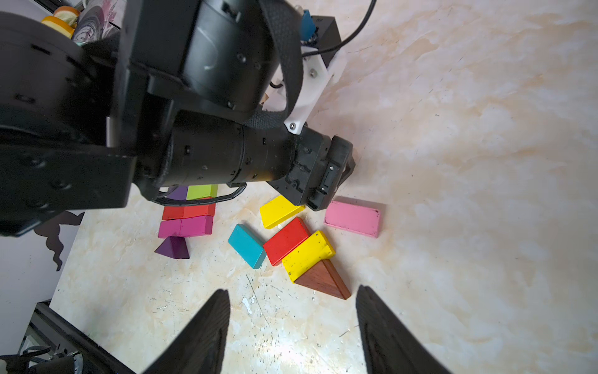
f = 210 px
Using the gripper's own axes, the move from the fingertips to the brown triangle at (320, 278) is 1.2 inches to the right, 4.0 inches down and 3.7 inches forward.
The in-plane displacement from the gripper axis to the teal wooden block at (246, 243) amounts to 2.6 inches to the left and 4.7 inches down.
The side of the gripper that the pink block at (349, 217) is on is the right.
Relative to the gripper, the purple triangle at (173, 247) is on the left.
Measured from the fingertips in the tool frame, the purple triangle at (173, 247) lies 7.7 inches to the left, 6.2 inches down and 7.8 inches forward.
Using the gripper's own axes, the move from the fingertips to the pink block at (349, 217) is 2.6 inches to the right, 2.3 inches down and 5.5 inches forward.
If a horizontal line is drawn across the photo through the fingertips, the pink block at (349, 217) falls above it.
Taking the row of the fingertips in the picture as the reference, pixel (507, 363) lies below it.
